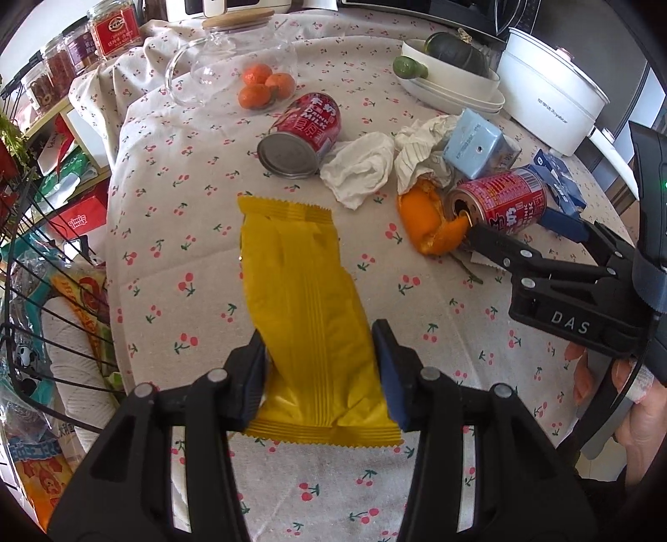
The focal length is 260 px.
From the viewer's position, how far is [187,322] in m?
0.15

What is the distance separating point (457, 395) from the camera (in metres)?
0.06

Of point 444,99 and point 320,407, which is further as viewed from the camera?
point 444,99

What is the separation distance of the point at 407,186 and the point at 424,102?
203mm

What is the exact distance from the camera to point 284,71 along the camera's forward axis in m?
0.29

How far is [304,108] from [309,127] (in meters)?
0.03

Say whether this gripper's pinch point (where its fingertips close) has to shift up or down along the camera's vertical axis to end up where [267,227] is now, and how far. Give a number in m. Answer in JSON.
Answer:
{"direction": "up", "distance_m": 0.048}

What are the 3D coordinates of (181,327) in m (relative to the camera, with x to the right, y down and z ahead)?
(-0.092, 0.043, 0.147)

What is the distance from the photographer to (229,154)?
222 millimetres

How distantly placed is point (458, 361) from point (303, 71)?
0.41 metres

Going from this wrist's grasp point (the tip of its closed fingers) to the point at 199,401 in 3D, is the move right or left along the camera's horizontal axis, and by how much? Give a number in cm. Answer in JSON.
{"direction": "left", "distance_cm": 3.6}

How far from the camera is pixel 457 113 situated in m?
0.26

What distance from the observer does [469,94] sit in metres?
0.23

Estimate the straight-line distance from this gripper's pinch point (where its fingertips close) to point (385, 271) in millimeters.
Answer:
67

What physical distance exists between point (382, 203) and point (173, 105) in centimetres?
32.9

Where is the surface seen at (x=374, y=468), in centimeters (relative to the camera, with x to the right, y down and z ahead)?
(3.1, 12.1, 11.2)

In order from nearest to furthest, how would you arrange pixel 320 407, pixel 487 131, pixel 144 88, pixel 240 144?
1. pixel 320 407
2. pixel 487 131
3. pixel 240 144
4. pixel 144 88

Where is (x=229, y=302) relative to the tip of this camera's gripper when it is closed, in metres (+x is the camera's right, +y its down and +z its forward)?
(-0.060, -0.009, 0.027)

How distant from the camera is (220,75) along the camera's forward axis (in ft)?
0.93

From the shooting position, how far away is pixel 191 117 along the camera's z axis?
0.838ft

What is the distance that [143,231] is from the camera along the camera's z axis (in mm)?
179

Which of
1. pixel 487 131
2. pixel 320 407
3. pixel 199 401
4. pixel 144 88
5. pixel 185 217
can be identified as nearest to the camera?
pixel 199 401

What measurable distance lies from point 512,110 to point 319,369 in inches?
19.43

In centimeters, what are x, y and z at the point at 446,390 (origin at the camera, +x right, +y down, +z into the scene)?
(4.0, 4.1, 6.7)

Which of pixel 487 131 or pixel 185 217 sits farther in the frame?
pixel 185 217

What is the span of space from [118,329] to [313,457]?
0.18 metres

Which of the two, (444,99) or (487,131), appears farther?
(444,99)
